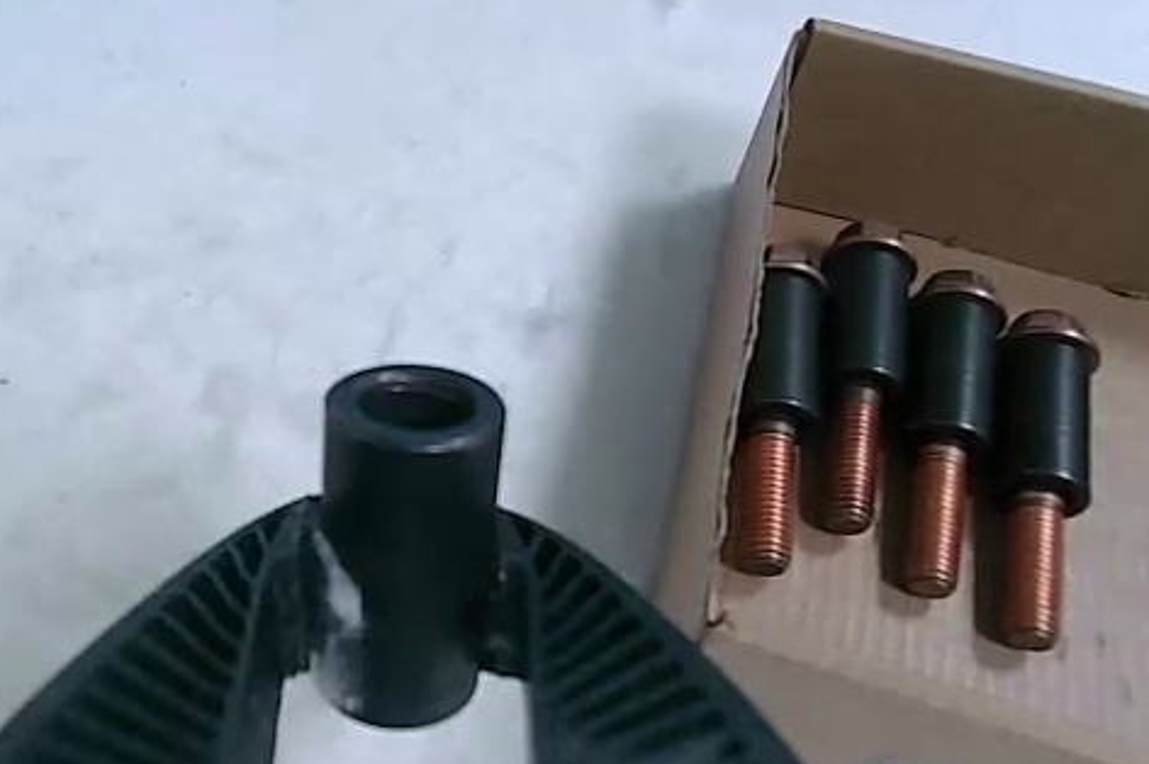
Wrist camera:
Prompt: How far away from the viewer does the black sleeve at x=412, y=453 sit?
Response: 115 mm or so.

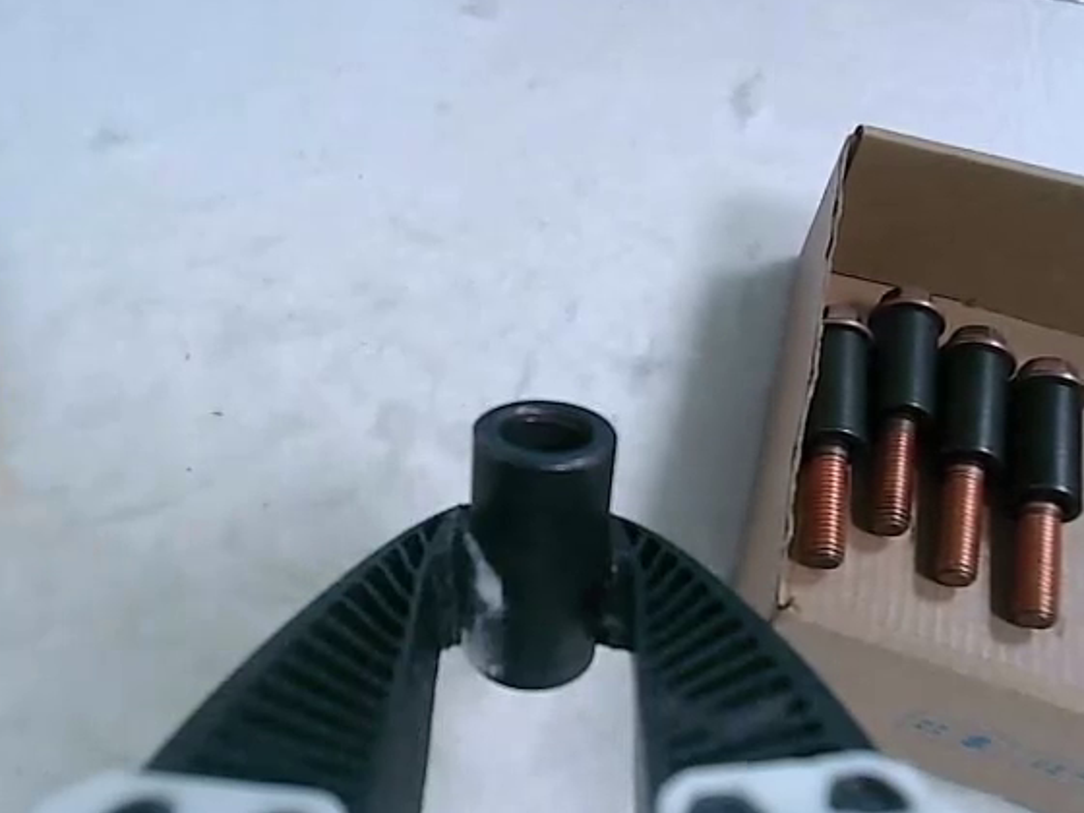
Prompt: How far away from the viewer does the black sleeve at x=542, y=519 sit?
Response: 117 mm or so.

